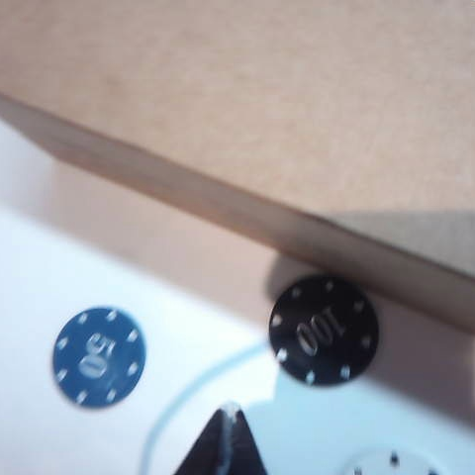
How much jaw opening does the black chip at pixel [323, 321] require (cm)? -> Approximately 3.9 cm.
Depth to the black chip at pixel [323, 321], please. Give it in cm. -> Roughly 16.1 cm from the viewpoint.
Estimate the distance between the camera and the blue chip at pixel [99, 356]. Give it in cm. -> That's 17.5 cm.
